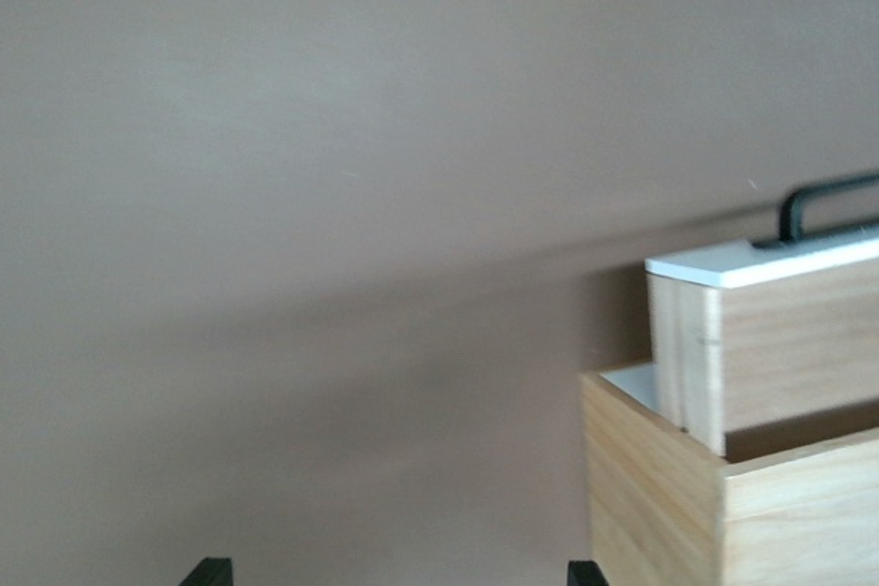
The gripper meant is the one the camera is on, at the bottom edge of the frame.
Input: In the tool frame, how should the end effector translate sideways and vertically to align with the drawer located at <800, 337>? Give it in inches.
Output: Right: 10.2 in, up: 2.2 in.
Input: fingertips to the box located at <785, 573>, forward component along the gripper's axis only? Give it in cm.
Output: About 19.8 cm.
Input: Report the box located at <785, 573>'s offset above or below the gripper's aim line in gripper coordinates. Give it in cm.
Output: Down: 9.7 cm.
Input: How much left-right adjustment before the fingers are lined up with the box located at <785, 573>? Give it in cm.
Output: Right: 23.9 cm.
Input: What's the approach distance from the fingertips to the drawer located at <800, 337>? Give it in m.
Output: About 0.228 m.
